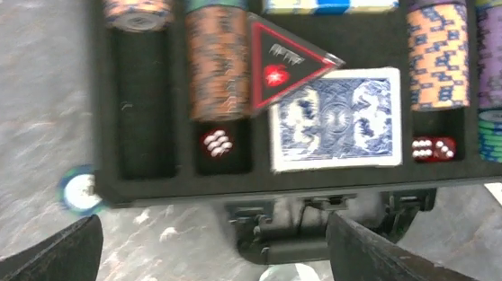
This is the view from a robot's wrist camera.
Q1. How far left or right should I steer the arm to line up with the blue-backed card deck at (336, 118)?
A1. Right: 8.1 centimeters

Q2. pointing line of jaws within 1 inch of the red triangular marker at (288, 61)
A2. No

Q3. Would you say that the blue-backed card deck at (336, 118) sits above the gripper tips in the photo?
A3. Yes

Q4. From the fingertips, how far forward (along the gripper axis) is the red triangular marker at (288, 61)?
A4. 13.7 centimeters

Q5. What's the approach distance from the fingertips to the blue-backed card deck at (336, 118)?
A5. 11.7 centimeters

